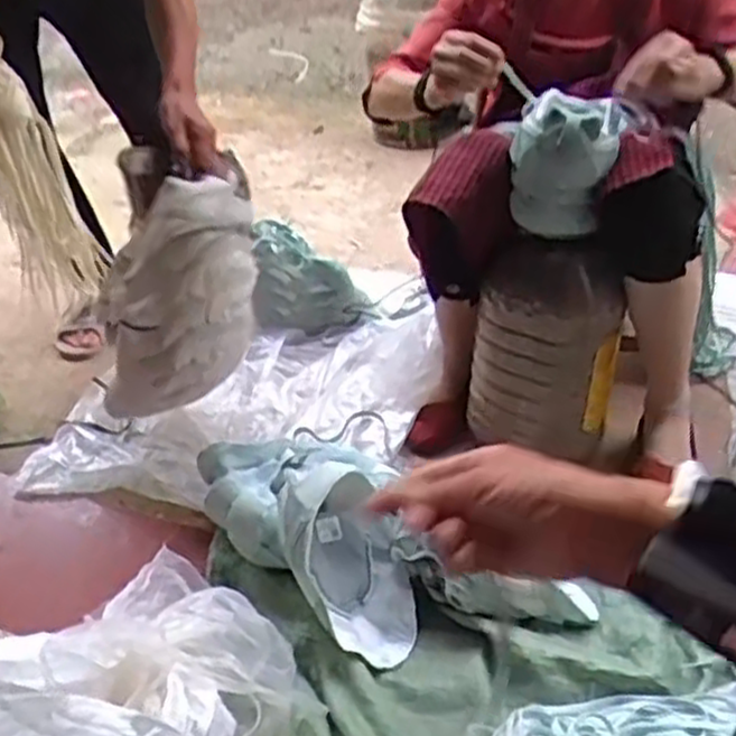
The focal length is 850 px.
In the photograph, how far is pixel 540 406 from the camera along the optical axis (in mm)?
1185

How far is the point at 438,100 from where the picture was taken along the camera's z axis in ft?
4.179

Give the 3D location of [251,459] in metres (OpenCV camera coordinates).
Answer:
(-0.146, 0.115, 1.056)

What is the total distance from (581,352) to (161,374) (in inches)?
22.61

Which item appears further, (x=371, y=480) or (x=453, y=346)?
(x=453, y=346)

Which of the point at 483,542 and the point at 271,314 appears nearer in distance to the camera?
the point at 483,542

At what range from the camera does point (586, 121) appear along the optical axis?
107.0 cm

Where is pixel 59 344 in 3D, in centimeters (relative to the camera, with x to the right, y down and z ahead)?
(-60.3, -4.6, 164.6)

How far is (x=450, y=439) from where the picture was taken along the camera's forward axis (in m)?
1.285

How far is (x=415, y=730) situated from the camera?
84.8cm

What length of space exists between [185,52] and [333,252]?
2.805ft

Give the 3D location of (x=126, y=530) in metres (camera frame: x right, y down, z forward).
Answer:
(-0.325, 0.218, 1.123)

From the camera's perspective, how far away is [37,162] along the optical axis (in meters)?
1.521

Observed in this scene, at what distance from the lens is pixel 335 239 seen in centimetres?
203.2

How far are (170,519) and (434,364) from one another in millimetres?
459

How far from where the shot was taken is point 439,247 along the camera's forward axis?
1.133 meters

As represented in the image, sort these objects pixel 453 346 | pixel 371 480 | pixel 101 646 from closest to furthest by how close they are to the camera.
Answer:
1. pixel 101 646
2. pixel 371 480
3. pixel 453 346

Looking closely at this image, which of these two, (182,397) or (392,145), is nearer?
(182,397)

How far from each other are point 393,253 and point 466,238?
1.013 m

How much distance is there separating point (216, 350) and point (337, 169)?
1.717m

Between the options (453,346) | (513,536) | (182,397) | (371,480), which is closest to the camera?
(513,536)

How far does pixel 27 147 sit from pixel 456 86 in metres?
0.776

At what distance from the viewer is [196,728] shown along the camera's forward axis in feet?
2.385
